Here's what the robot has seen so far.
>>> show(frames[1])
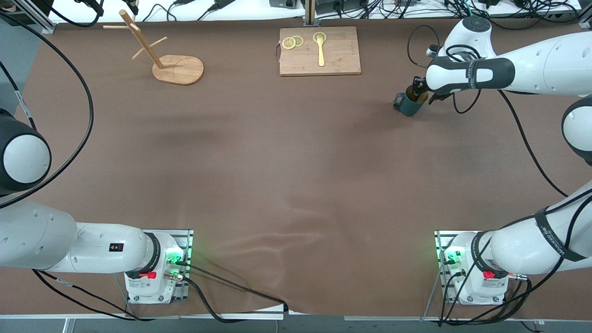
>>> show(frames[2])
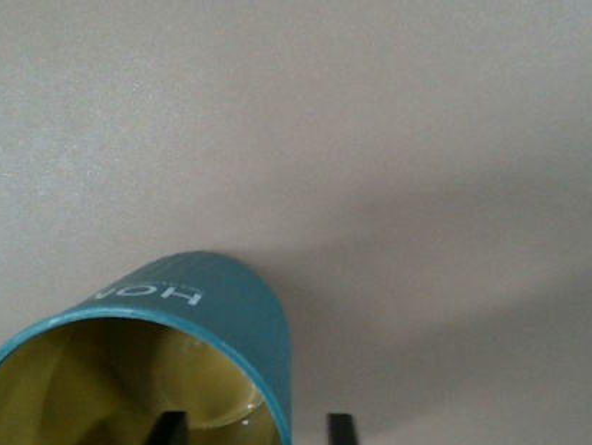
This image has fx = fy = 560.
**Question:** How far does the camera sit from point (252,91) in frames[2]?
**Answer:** approx. 215mm

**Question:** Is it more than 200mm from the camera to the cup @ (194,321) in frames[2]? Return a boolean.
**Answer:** false

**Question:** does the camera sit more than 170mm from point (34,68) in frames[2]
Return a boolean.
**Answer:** true

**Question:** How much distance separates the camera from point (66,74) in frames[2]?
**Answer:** approx. 215mm

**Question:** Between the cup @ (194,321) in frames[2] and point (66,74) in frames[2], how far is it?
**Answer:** approx. 127mm

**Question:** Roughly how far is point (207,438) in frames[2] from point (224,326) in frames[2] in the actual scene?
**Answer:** approx. 93mm

